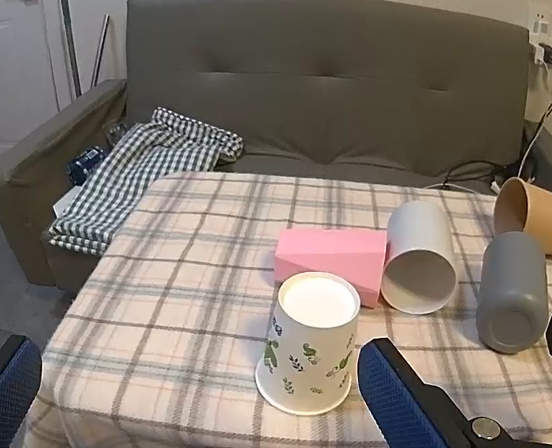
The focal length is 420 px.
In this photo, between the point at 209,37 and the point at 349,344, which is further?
the point at 209,37

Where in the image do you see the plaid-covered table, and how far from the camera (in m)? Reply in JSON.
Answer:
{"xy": [187, 304], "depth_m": 0.361}

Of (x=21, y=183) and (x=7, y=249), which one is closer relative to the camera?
(x=21, y=183)

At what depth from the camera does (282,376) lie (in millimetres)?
265

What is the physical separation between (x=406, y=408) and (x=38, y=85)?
1.577m

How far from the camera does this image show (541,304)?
0.294 m

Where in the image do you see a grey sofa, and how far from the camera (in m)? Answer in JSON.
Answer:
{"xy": [323, 100], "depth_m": 1.067}

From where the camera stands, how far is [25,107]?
52.29 inches

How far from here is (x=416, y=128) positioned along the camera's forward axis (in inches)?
41.73

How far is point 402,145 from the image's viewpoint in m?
1.085

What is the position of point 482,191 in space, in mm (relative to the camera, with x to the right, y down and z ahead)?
(556, -85, 1022)

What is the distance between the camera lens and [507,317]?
306 mm

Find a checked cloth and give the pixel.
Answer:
[139,175]

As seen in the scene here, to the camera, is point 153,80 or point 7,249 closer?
point 153,80

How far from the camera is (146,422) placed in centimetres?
25.8

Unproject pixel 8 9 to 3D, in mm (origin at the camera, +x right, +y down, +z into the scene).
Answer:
(-914, -783, 1124)

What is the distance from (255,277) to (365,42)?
0.827 metres

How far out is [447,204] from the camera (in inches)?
21.52

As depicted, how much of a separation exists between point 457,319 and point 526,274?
0.262ft

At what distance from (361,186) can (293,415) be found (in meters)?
0.369
